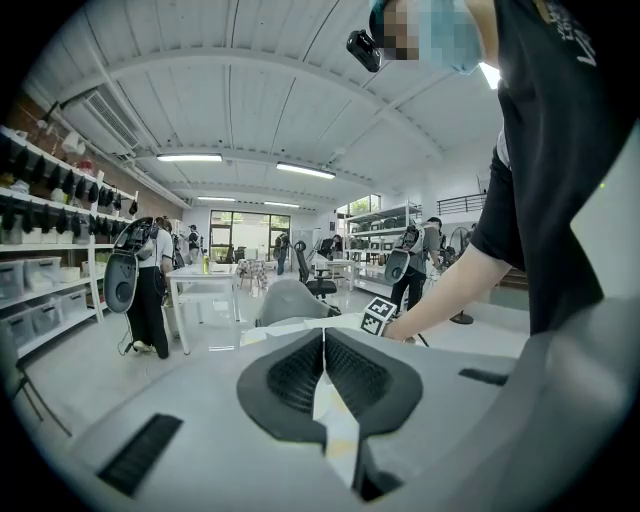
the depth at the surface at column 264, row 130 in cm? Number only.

198

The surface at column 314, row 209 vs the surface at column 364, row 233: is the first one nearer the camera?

No

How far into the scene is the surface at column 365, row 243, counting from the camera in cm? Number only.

365

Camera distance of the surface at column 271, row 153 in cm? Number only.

266

